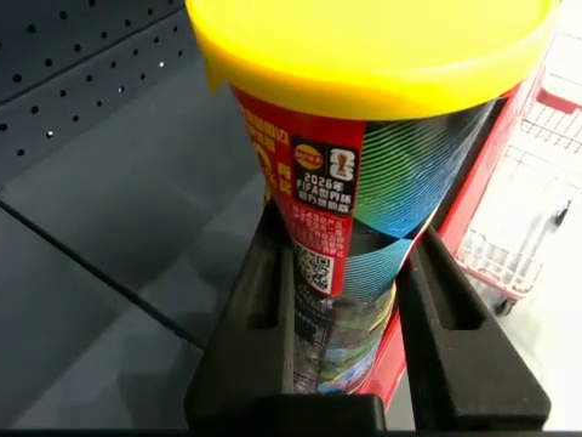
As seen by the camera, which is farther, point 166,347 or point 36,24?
point 36,24

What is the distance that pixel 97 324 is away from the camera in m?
0.253

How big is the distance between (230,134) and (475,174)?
218mm

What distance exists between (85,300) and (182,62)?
269 mm

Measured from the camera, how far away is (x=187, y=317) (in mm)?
257

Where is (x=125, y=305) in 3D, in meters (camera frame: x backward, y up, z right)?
(-0.262, -0.056, -0.106)

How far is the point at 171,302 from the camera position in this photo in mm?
263

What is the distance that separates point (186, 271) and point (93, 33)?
21.2 centimetres

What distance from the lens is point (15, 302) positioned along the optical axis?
0.858ft

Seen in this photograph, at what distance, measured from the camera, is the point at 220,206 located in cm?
31.0

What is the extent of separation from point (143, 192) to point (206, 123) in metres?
0.092

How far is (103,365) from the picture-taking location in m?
0.237

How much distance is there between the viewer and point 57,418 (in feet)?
0.723

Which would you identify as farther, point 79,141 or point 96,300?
point 79,141

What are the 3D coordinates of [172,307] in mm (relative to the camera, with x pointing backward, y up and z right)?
(-261, -58, -76)

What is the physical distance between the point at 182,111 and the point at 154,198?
0.107 m

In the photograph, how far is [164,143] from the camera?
351 mm

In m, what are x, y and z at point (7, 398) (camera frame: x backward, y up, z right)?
(-0.226, -0.100, -0.156)

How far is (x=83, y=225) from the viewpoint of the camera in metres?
0.298

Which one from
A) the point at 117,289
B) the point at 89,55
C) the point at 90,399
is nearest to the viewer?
the point at 90,399

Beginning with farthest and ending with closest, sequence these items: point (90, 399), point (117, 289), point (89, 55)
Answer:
point (89, 55) > point (117, 289) > point (90, 399)

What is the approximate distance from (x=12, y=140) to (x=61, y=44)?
80 millimetres
